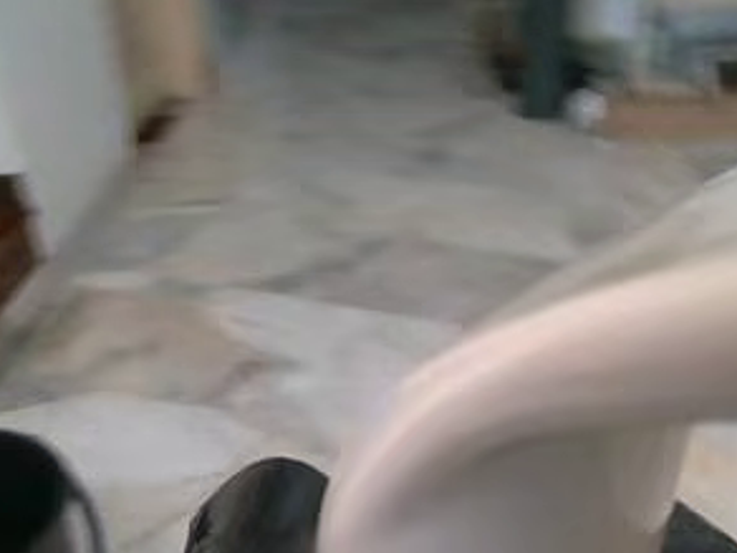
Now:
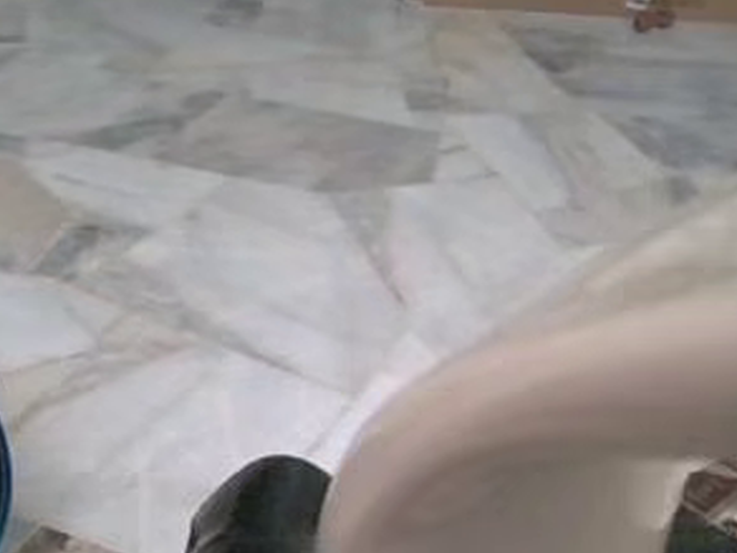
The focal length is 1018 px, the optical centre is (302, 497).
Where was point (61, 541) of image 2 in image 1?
out of view
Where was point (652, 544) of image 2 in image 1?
on the gripper
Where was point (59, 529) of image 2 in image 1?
out of view
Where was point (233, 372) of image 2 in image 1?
hidden
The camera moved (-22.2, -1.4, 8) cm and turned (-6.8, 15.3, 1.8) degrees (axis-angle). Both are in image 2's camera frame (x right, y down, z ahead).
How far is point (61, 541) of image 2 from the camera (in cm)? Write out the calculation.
In image 1: out of view, so can't triangulate
Estimated depth ≈ 105.6 cm
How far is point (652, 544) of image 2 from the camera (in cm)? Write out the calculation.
In image 1: it moves with the camera, so can't triangulate
Estimated depth ≈ 6.3 cm
